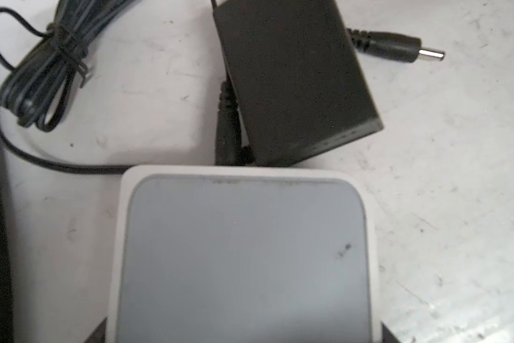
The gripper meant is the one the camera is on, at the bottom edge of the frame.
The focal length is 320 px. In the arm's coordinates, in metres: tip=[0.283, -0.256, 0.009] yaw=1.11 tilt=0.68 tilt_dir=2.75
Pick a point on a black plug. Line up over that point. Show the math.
Black plug: pixel (385, 44)
Spot straight below the gripper: (235, 331)
Offset right in the picture ≈ 0.051 m
Offset up in the picture ≈ 0.083 m
Picture right, in the arm's axes = (cos(yaw), sin(yaw)) = (cos(1.11), sin(1.11)) = (0.445, 0.896)
Picture up, in the arm's axes = (-sin(yaw), cos(yaw)) = (-0.896, 0.445)
Move = offset right * picture right + offset up * picture up = 0.051 * (0.445, 0.896) + 0.083 * (-0.896, 0.445) = (-0.052, 0.083) m
Goal = tip + move = (0.283, -0.256) + (-0.052, 0.083) = (0.231, -0.173) m
Length of the move = sqrt((-0.052)^2 + 0.083^2) = 0.098 m
Lined up before the move (within 0.02 m)? 0.098 >= 0.02, so no
